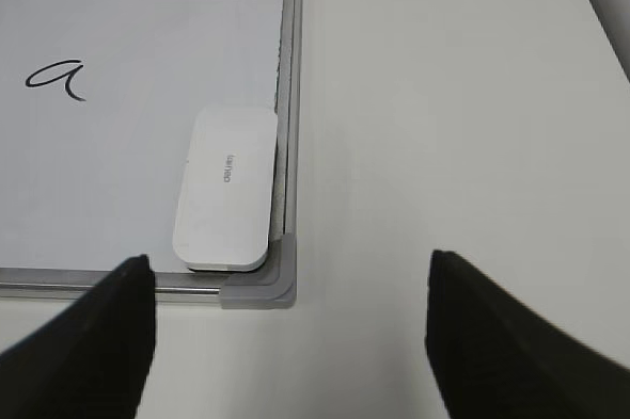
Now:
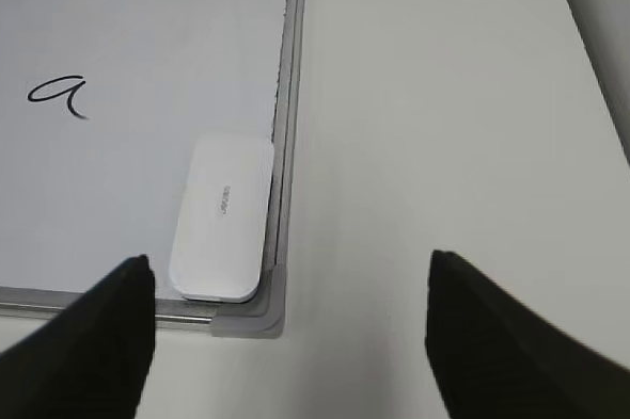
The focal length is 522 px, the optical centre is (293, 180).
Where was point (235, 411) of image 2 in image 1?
[248, 382]
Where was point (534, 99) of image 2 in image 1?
[544, 60]
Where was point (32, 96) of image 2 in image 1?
[30, 82]
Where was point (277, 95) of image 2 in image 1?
[278, 69]
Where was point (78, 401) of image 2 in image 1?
on the gripper
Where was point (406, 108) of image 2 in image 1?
[412, 75]
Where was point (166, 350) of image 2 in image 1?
[172, 325]
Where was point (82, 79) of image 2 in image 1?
[80, 63]
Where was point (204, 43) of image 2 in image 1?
[202, 22]
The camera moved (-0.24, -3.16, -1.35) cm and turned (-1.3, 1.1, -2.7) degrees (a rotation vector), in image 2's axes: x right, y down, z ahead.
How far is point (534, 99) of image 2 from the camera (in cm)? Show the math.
Match in image 1: (544, 60)
Lens distortion: small
With the camera's turn undone = (544, 60) rotated by (1.3, -1.1, 2.7) degrees = (539, 60)
Parallax in y = 60 - 99 = -39 px
Pixels from centre = 60 - 180 = -120 px
Depth = (focal length * move down - pixels from centre * move ahead) / parallax = (522 * (-3.16) - (-120) * (-1.35)) / (-39) = (-1649.52 - 162) / (-39) = -1811.52 / (-39) = 46.4 cm
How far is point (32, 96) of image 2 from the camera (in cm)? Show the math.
Match in image 1: (30, 82)
Lens distortion: small
With the camera's turn undone = (30, 82) rotated by (1.3, -1.1, 2.7) degrees = (21, 56)
Parallax in y = 56 - 96 = -40 px
Pixels from centre = 56 - 180 = -124 px
Depth = (focal length * move down - pixels from centre * move ahead) / parallax = (522 * (-3.16) - (-124) * (-1.35)) / (-40) = (-1649.52 - 167.4) / (-40) = -1816.92 / (-40) = 45.4 cm
